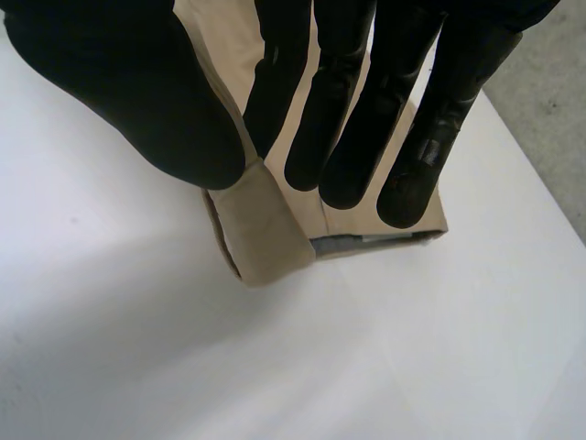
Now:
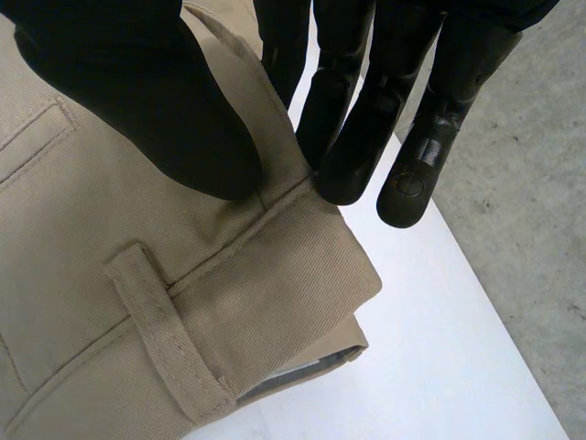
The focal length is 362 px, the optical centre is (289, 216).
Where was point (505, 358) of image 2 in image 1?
[569, 252]
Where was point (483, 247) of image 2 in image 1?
[549, 150]
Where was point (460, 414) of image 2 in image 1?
[512, 291]
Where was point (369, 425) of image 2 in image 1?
[427, 289]
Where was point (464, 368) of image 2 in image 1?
[520, 256]
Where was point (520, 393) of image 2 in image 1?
[582, 282]
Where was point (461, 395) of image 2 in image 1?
[514, 277]
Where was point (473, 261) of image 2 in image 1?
[538, 165]
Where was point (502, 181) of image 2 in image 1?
[570, 78]
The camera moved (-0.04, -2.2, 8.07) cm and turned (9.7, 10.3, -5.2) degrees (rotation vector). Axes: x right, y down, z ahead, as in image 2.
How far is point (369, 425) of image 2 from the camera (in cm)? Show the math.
In image 1: (427, 289)
Lens distortion: small
Without the rotation = (427, 289) rotated by (-9.7, -10.3, 5.2) degrees = (352, 360)
Shift in y = 360 - 425 = -65 px
Pixels from centre = 360 - 216 = 144 px
Depth = (focal length * move down - pixels from centre * move ahead) / shift = (362 * (-2.2) - 144 * 8.07) / (-65) = (-796.4 - 1162.08) / (-65) = -1958.48 / (-65) = 30.1 cm
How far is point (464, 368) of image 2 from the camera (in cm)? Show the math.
In image 1: (520, 256)
Lens distortion: small
Without the rotation = (520, 256) rotated by (-9.7, -10.3, 5.2) degrees = (437, 330)
Shift in y = 330 - 368 = -38 px
Pixels from centre = 330 - 216 = 114 px
Depth = (focal length * move down - pixels from centre * move ahead) / shift = (362 * (-2.2) - 114 * 8.07) / (-38) = (-796.4 - 919.98) / (-38) = -1716.38 / (-38) = 45.2 cm
